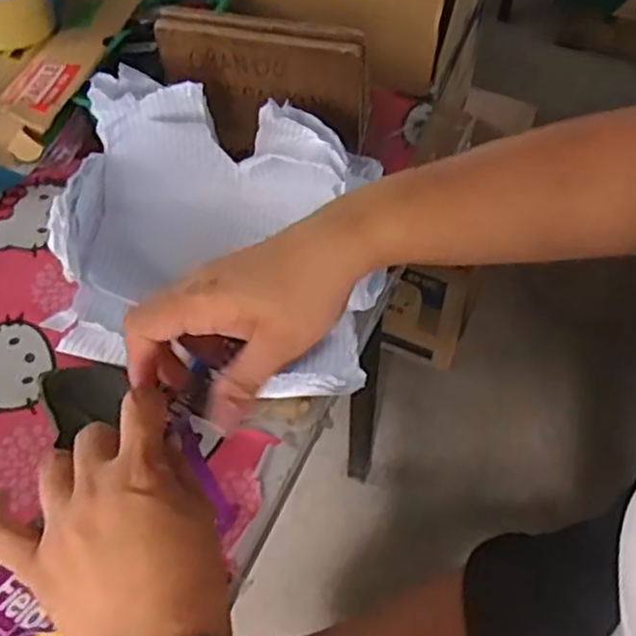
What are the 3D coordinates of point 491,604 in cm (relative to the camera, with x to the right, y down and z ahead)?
(12.5, 20.2, 53.0)

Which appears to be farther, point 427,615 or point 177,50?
point 177,50

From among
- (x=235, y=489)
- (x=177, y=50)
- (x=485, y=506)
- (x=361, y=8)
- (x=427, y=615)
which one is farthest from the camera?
(x=485, y=506)

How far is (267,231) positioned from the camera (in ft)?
2.187

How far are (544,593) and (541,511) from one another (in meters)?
0.758

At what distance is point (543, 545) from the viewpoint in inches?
20.77

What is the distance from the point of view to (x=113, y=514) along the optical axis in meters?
0.333

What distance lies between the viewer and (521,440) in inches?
50.66

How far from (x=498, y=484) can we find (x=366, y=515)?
0.239m

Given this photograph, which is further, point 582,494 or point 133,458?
point 582,494

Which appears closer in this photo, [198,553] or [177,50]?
[198,553]

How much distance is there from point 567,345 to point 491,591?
2.794 feet

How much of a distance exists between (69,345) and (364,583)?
2.477 feet

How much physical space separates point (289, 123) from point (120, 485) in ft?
1.228

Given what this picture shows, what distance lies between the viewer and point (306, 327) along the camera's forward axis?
37.8 cm

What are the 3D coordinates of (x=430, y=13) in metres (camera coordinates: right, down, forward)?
(0.127, -0.341, 0.764)

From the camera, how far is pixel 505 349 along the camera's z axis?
1306 millimetres

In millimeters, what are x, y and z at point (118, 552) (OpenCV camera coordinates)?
(-86, 100, 329)

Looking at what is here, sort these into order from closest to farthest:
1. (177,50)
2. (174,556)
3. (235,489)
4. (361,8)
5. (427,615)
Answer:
(174,556), (427,615), (235,489), (177,50), (361,8)

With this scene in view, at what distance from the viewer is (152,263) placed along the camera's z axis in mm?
652

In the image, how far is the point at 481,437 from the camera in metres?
1.285

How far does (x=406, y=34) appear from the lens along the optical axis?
799mm

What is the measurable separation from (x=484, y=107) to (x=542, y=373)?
19.40 inches
